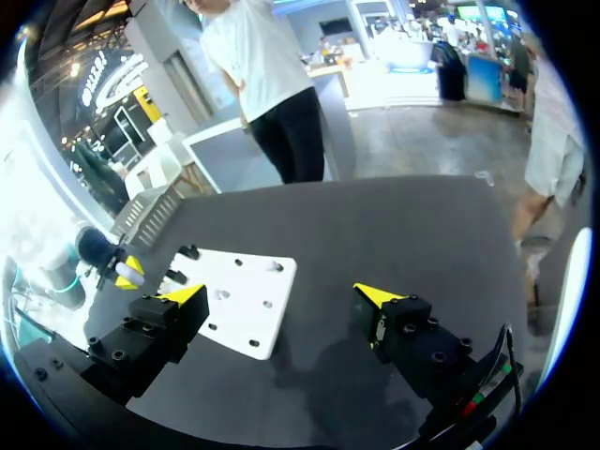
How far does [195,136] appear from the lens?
1.31 metres

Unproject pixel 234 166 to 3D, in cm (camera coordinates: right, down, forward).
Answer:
(-55.1, -54.1, 195.0)

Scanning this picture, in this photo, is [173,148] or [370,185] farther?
[173,148]

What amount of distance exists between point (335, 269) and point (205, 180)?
8.073 feet

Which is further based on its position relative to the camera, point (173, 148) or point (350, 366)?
point (173, 148)

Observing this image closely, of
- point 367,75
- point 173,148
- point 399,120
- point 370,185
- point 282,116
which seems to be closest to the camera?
point 370,185

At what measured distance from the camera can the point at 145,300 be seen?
0.06 metres

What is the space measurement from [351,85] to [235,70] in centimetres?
238.7

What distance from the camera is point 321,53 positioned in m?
2.11

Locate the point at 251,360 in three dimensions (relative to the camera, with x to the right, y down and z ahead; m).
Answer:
(-0.050, 0.194, 0.218)

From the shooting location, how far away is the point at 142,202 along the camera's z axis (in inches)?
28.30

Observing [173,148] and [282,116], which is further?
[173,148]

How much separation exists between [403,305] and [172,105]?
3.54 meters

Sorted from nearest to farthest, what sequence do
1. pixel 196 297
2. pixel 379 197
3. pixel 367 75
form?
1. pixel 196 297
2. pixel 379 197
3. pixel 367 75

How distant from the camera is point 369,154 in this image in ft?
5.08

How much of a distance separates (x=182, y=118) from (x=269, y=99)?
2.79m

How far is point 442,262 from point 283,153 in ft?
2.82

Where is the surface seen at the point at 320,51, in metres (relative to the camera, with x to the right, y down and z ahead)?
(0.460, -2.433, 2.083)

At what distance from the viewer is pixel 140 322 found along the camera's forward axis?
0.172ft

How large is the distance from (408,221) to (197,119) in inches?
140.29

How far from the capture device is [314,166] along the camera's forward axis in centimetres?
86.0

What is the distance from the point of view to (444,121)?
1.49 m

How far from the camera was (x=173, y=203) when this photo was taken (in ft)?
1.88
